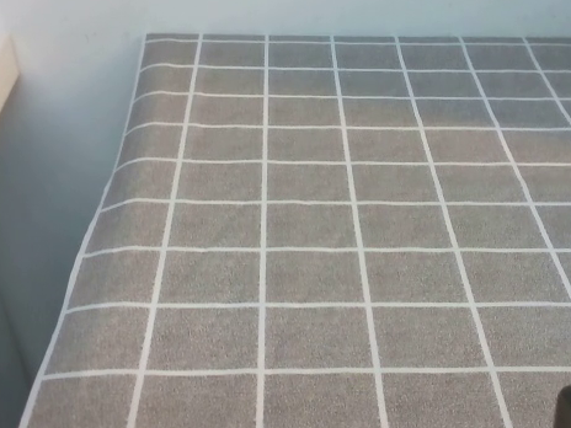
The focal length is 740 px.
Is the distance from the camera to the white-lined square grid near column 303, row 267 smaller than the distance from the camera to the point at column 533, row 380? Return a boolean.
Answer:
False
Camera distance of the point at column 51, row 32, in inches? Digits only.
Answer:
23.2
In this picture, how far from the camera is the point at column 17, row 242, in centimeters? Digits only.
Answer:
71.4
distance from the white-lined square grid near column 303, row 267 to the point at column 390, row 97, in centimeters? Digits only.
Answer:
19.1
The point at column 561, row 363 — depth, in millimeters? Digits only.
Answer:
326
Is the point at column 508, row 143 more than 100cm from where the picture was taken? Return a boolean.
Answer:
False
